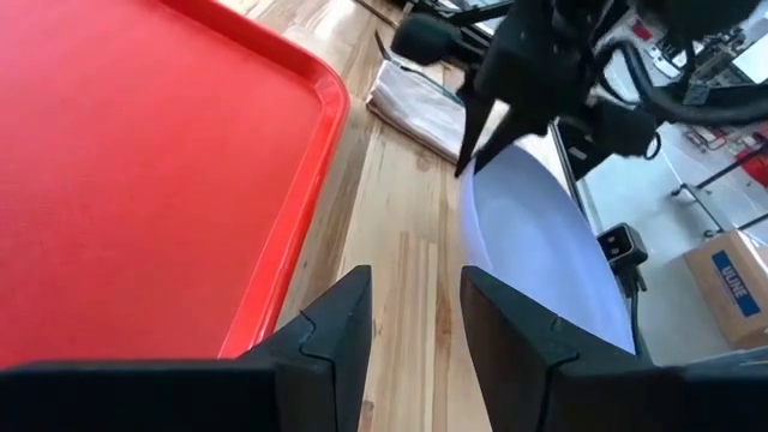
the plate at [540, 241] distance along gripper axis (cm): 27.8
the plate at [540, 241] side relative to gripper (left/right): right
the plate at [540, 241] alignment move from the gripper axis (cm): right: 15.0, then down: 10.5
